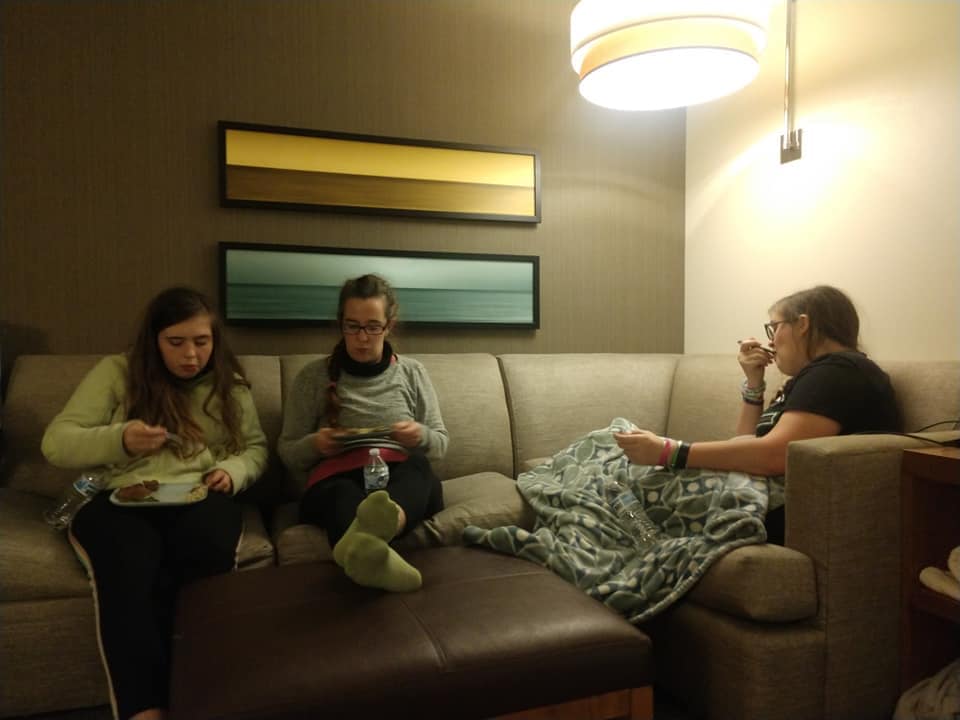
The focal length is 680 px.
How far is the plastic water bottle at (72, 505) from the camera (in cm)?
170.2
